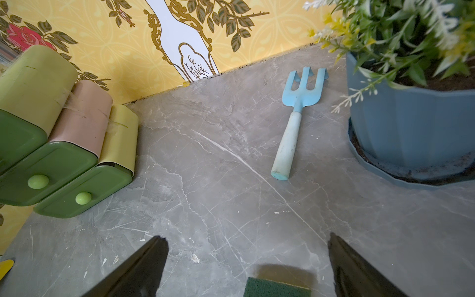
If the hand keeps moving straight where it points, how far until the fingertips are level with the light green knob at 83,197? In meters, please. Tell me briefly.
0.204 meters in the pointing direction.
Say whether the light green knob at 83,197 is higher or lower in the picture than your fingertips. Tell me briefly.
The light green knob at 83,197 is higher in the picture.
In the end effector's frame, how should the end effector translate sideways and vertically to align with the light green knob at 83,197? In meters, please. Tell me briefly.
Move 0.334 meters to the left and 0.150 meters down.
